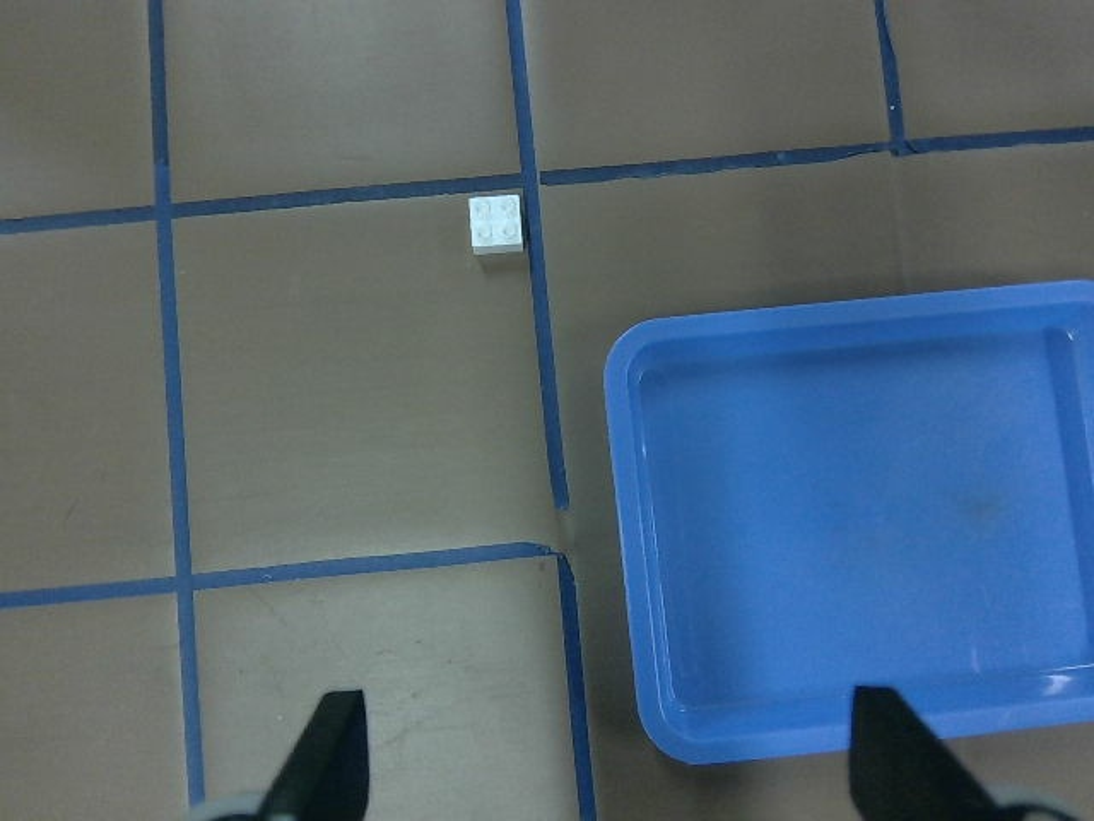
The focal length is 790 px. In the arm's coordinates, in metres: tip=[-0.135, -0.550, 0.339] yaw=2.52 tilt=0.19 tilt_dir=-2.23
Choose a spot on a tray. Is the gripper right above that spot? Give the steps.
Tray: pixel (855, 515)
Where the gripper would land: (568, 546)
Offset right in the image ≈ 0.184 m
Offset up in the image ≈ 0.018 m
Image right, in the arm's axes = (cos(yaw), sin(yaw)) = (cos(2.52), sin(2.52)) = (-0.813, 0.582)
Image up, in the arm's axes = (-sin(yaw), cos(yaw)) = (-0.582, -0.813)
Move = offset right · image right + offset up · image up = 0.184 · (-0.813, 0.582) + 0.018 · (-0.582, -0.813) = (-0.160, 0.092) m
Goal = tip + move = (-0.135, -0.550) + (-0.160, 0.092) = (-0.295, -0.458) m
Distance to move = √((-0.160)² + 0.092²) = 0.185 m
Lined up (within 0.02 m)? 0.185 ≥ 0.02, so no
